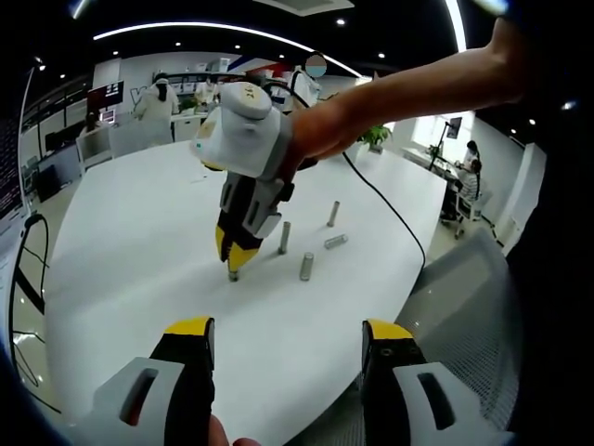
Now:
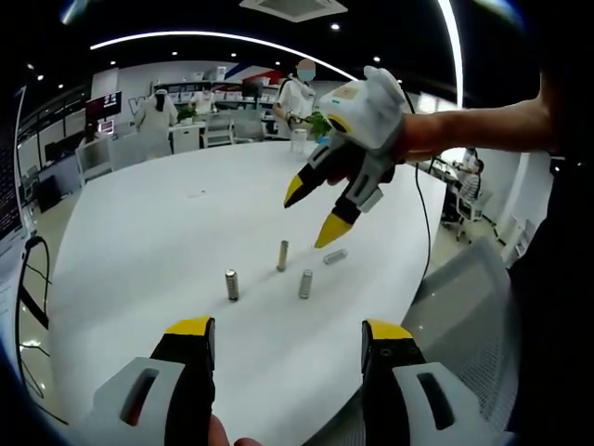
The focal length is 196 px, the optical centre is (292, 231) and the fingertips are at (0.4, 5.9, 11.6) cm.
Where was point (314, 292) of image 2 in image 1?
[315, 275]
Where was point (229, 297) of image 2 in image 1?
[230, 278]
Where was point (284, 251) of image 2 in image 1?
[286, 233]
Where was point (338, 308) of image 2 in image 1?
[338, 292]
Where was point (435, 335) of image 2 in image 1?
[432, 324]
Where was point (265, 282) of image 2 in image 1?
[267, 264]
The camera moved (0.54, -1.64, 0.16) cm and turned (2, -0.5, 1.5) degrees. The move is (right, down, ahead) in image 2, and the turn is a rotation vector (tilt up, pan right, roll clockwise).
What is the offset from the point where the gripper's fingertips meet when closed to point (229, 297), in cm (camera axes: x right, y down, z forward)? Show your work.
In image 1: (230, 278)
Lens distortion: too large to triangulate
Depth ≈ 26.2 cm
Right of the camera ≈ -9.0 cm
Down from the camera ≈ 9.5 cm
Offset = (right, down, depth) − fingertips = (-9.0, 9.5, 26.2) − (0.4, 5.9, 11.6) = (-9.4, 3.6, 14.6) cm
Between the fingers? no
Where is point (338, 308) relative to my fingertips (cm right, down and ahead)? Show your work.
In image 1: (338, 292)
Lens distortion: too large to triangulate
Depth ≈ 27.6 cm
Right of the camera ≈ 7.0 cm
Down from the camera ≈ 11.7 cm
Offset = (right, down, depth) − fingertips = (7.0, 11.7, 27.6) − (0.4, 5.9, 11.6) = (6.6, 5.8, 16.0) cm
Between the fingers? no
